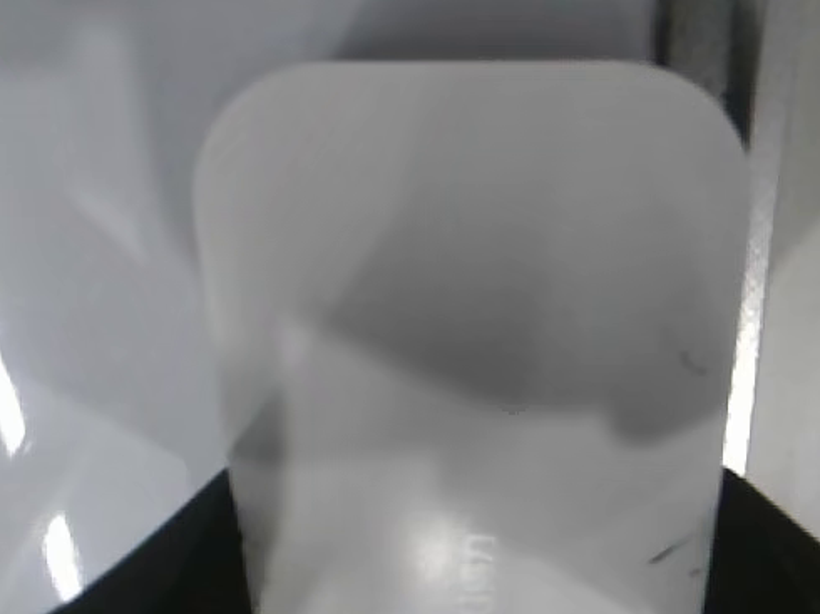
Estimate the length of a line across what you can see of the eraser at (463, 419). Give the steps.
Actual size ≈ 6.0 cm
Edges: (226, 419), (722, 419)
Size in the image = 722 - 226 = 496 px
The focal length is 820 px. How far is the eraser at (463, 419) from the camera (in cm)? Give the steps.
Depth = focal length × actual size / size in the image = 820 × 6.0 / 496 = 9.9 cm
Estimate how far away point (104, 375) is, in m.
0.141
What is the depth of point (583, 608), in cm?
10.7
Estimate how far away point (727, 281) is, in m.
0.096
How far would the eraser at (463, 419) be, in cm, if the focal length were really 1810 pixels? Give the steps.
Depth = focal length × actual size / size in the image = 1810 × 6.0 / 496 = 21.9 cm
